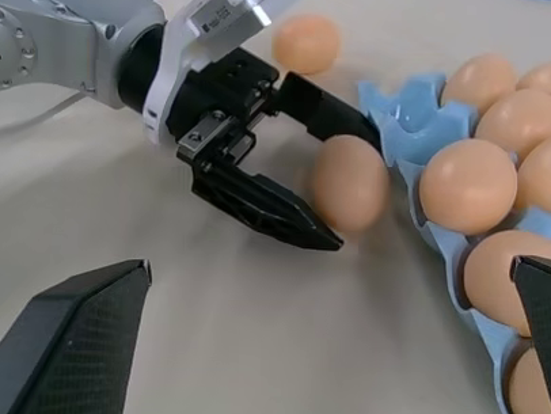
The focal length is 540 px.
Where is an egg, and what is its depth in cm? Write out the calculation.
Pixel: (467, 187)
Opposite edges: (418, 187), (516, 187)
Apparent size = 516 - 418 = 98 px
Real size: about 4.1 cm
Distance = focal length * real size / apparent size = 540 * 4.1 / 98 = 22.6 cm
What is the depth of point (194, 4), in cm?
22.2
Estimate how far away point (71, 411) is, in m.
0.068
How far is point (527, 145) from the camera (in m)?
0.259
